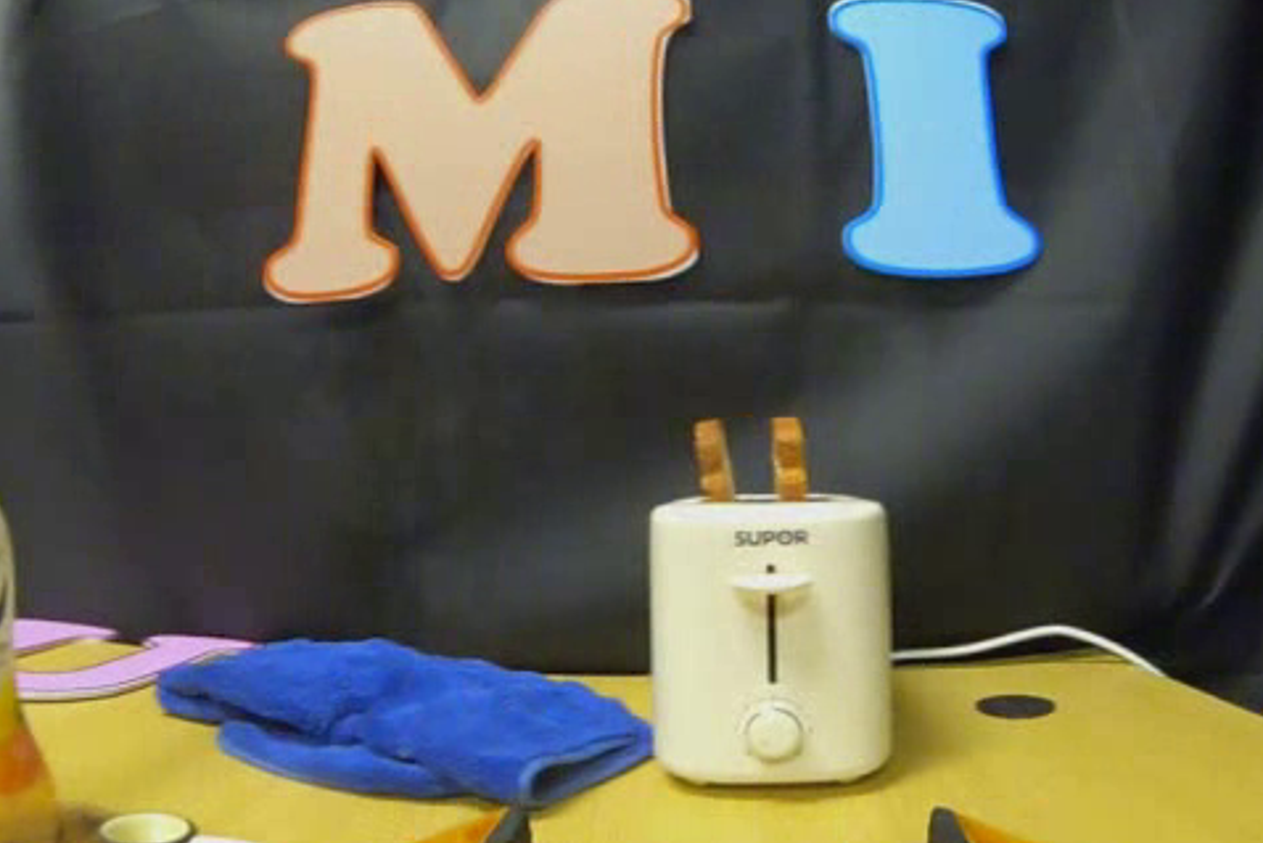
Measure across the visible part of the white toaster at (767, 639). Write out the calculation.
Real size: about 12.4 cm
Edges: (651, 639), (889, 639)
Apparent size = 889 - 651 = 238 px
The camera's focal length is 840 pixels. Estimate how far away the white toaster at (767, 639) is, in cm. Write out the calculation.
Depth = focal length * real size / apparent size = 840 * 12.4 / 238 = 43.8 cm
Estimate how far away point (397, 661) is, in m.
0.524
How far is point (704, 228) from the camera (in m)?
0.666
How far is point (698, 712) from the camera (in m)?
0.423
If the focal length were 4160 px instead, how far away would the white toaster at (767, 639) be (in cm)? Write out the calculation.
Depth = focal length * real size / apparent size = 4160 * 12.4 / 238 = 216.7 cm
